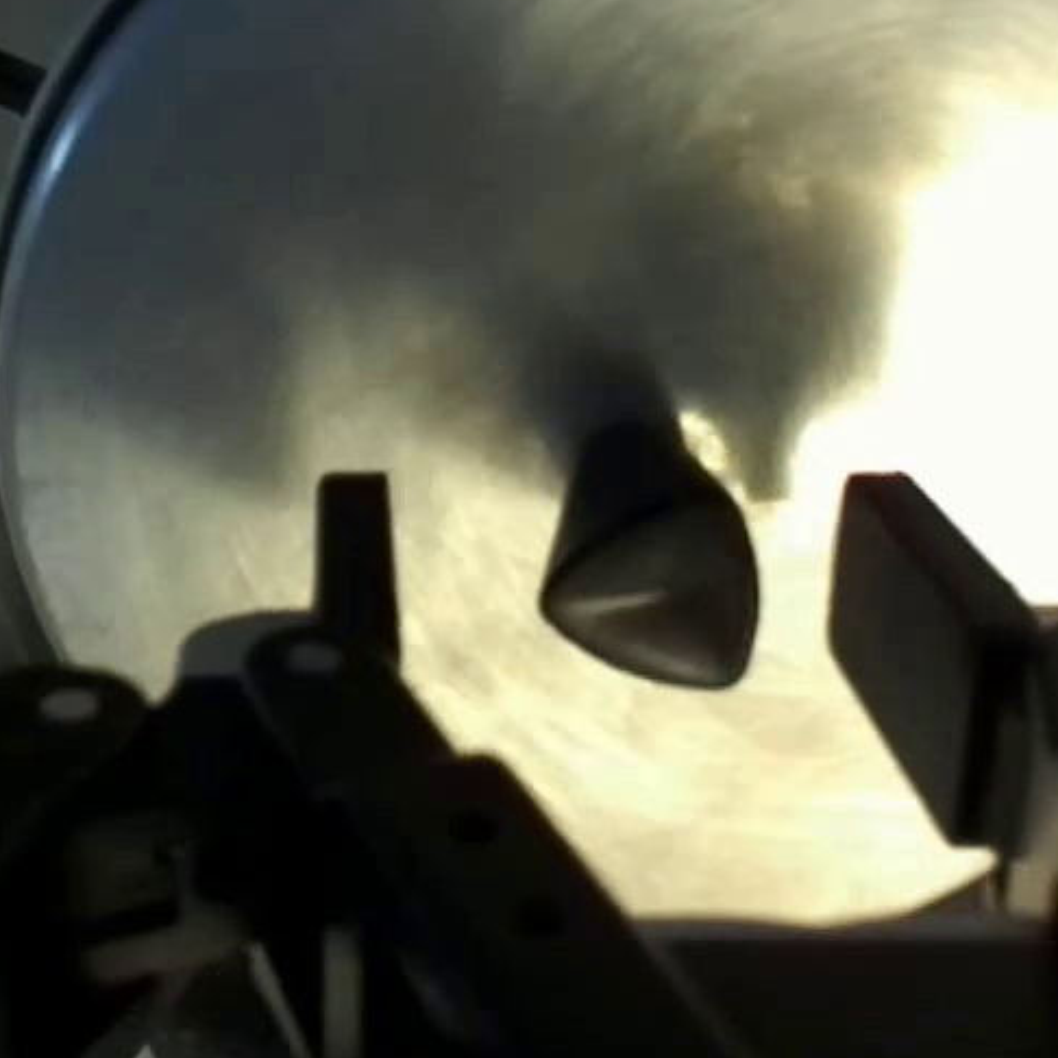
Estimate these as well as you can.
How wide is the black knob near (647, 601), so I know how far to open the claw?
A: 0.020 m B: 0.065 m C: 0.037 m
A

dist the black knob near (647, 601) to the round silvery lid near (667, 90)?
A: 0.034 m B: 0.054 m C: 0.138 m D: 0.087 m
B

